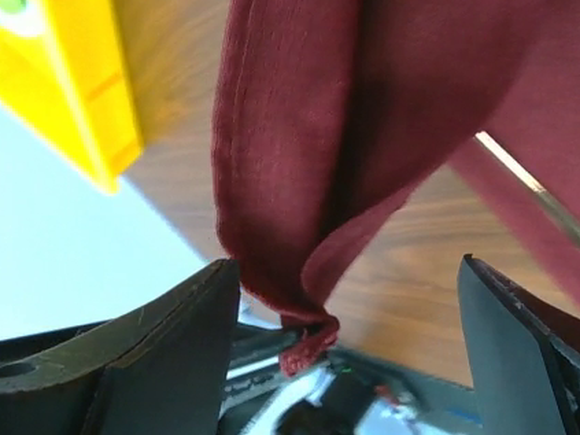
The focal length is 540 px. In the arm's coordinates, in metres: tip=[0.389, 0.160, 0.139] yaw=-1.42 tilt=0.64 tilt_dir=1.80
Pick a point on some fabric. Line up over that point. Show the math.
Fabric: at (577, 11)
Spot straight below the gripper: (540, 43)
Offset right in the picture ≈ 0.009 m
Offset up in the picture ≈ 0.018 m
Picture right, in the arm's axes = (cos(yaw), sin(yaw)) = (cos(-1.42), sin(-1.42)) = (0.150, -0.989)
Picture up, in the arm's axes = (-sin(yaw), cos(yaw)) = (0.989, 0.150)
Move = offset right · picture right + offset up · picture up = 0.009 · (0.150, -0.989) + 0.018 · (0.989, 0.150) = (0.019, -0.006) m
Goal = tip + move = (0.389, 0.160) + (0.019, -0.006) = (0.408, 0.154) m
Length of the move = √(0.019² + (-0.006)²) = 0.01992 m
Lined up before moving (within 0.02 m)? 0.01992 < 0.02, so yes
